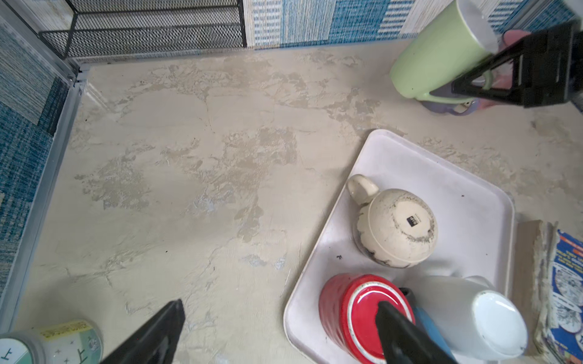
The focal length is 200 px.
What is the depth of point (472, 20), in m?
0.24
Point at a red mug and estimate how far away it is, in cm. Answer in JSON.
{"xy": [353, 293], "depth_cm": 22.1}
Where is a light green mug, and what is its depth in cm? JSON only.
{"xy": [456, 41], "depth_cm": 24.2}
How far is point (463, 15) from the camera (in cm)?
23.5
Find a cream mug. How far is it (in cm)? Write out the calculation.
Position in the image: (395, 234)
Opposite edges: (374, 259), (400, 189)
Apparent span = sqrt((400 - 374)**2 + (259 - 189)**2) = 75 px
True span ~ 9.5 cm
Depth = focal length * true span / apparent span = 200 * 9.5 / 75 = 25.3 cm
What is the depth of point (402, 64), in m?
0.31
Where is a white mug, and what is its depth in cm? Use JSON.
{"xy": [476, 317], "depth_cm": 20.2}
